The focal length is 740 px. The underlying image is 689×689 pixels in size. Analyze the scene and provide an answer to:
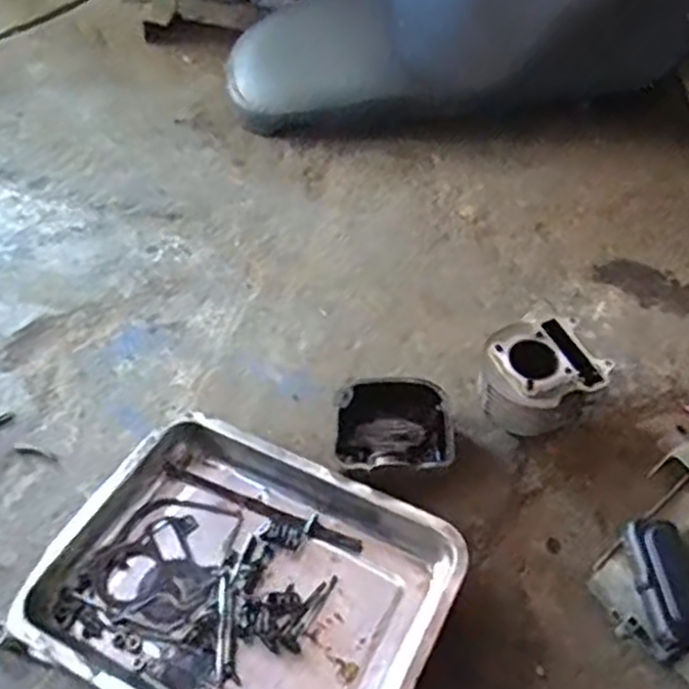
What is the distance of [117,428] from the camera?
2.834 feet

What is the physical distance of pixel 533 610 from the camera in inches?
27.93

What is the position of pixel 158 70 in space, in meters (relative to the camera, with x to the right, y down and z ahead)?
(-0.322, -0.475, 1.276)

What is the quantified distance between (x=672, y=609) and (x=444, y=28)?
0.945 m

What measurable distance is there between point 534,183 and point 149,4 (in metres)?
0.772

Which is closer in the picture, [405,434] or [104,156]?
[405,434]

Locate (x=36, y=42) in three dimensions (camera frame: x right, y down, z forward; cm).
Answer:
(-53.7, -52.8, 129.5)

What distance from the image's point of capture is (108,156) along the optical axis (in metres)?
1.137

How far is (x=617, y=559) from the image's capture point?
0.673 metres

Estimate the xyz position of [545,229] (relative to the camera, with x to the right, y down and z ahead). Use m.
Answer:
(0.280, -0.160, 1.016)

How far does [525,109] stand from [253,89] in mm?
452

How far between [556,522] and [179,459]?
402 mm

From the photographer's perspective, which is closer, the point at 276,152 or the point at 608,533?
the point at 608,533

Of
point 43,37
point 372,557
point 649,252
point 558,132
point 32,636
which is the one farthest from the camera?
point 43,37

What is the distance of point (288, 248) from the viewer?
1.013 meters

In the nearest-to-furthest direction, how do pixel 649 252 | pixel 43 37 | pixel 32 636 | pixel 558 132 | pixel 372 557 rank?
1. pixel 32 636
2. pixel 372 557
3. pixel 649 252
4. pixel 558 132
5. pixel 43 37

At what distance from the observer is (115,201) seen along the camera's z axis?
1.076 m

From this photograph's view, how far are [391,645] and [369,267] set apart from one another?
0.475 meters

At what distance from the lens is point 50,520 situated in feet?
2.623

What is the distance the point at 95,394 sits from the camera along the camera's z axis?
89.0 centimetres

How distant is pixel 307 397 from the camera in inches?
33.85

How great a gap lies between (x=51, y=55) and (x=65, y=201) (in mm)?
365

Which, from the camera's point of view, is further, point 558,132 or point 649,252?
point 558,132
